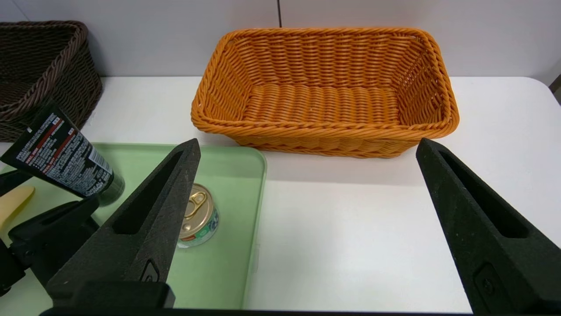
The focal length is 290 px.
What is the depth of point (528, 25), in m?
0.379
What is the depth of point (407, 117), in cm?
37.6
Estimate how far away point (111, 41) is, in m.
0.467
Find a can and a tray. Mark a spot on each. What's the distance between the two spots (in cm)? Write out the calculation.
Can: pixel (199, 214), depth ≈ 30.7 cm
Tray: pixel (227, 245), depth ≈ 32.0 cm
Gap across the image ≈ 4.7 cm
Depth gap = 32.0 - 30.7 = 1.3 cm
Straight-line distance = √(gap across the image² + depth gap²) = √(4.7² + 1.3²) = 4.9 cm
